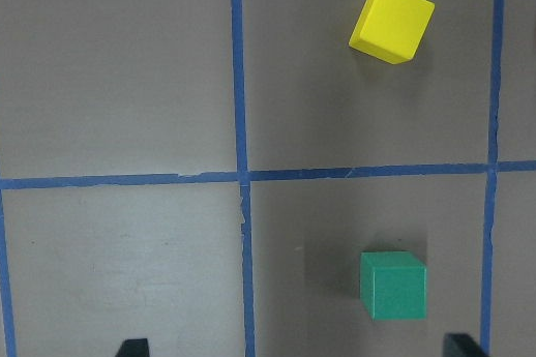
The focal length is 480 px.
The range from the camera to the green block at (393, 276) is 42.7 centimeters.
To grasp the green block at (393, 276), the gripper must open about 6.1 centimeters.
